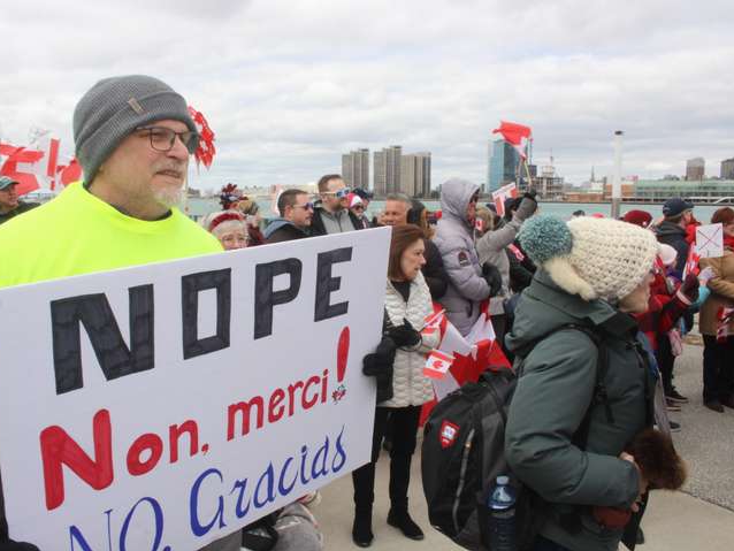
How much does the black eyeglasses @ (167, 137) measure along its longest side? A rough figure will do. 12cm
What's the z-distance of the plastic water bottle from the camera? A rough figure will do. 187cm
